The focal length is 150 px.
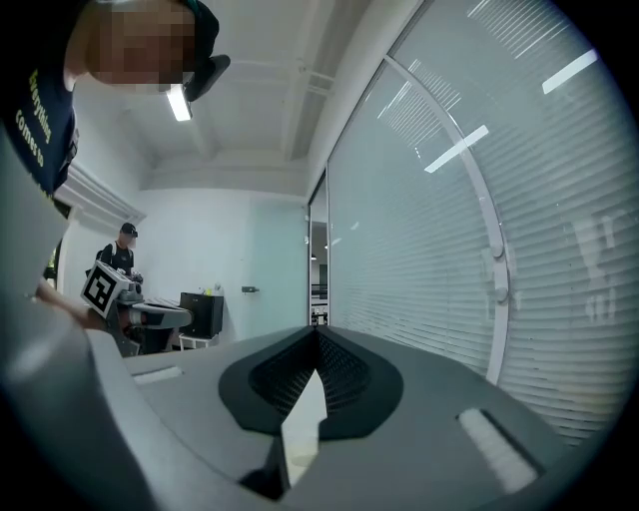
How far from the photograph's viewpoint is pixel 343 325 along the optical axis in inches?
37.54

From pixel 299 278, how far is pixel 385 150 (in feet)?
6.056

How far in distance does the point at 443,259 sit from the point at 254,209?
229.0 centimetres

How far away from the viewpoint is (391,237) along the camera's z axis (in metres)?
0.595

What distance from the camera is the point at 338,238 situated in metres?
1.125

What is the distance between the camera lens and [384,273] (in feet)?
2.057

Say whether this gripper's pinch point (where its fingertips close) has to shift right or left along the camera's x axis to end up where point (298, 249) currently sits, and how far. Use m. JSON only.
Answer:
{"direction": "left", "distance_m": 0.307}

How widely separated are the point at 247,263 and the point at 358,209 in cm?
169.0

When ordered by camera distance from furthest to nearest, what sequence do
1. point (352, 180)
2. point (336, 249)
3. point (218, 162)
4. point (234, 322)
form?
1. point (218, 162)
2. point (234, 322)
3. point (336, 249)
4. point (352, 180)

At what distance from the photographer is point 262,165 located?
7.847ft

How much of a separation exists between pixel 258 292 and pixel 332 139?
2022 mm

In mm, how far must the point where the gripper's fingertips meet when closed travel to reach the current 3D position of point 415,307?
505

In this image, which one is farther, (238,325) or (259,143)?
(259,143)

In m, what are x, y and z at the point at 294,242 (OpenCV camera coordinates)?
(-0.373, -0.147, 2.185)

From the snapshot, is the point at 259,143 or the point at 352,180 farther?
the point at 259,143

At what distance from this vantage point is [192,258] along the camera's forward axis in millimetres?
1736

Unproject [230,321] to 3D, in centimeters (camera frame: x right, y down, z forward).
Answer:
(-120.3, 94.3, 175.1)

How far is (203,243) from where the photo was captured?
1.816m

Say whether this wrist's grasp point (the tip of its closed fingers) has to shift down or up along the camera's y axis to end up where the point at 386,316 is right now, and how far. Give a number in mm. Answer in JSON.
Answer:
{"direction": "down", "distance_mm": 225}

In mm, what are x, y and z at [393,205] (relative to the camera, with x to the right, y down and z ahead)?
(316, -199, 586)

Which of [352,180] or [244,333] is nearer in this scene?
[352,180]

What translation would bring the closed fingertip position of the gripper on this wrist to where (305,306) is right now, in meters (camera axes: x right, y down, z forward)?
(-0.199, 0.732, 1.964)

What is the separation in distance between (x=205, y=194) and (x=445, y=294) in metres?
2.869

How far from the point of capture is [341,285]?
103.1 cm

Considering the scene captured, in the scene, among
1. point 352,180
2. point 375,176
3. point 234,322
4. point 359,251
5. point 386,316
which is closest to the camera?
point 386,316

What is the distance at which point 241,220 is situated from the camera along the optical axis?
6.624 ft

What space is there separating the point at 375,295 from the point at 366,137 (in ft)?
3.009
